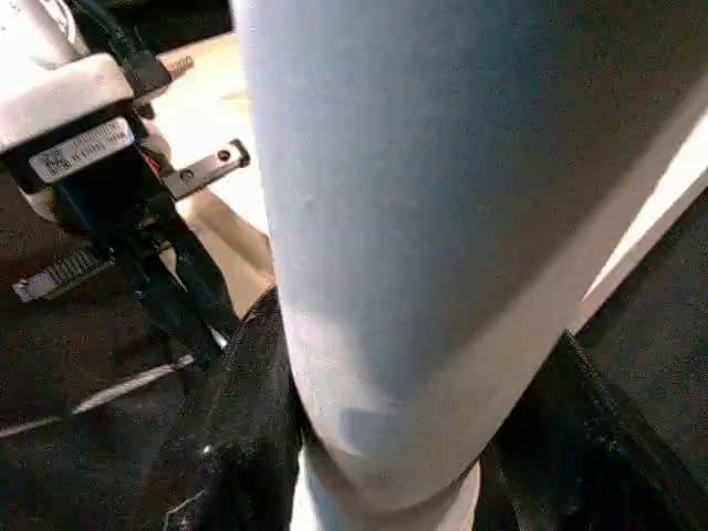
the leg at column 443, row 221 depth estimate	5 cm
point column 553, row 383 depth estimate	7 cm
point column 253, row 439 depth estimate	6 cm
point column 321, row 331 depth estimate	6 cm
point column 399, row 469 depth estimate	8 cm
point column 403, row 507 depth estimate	8 cm
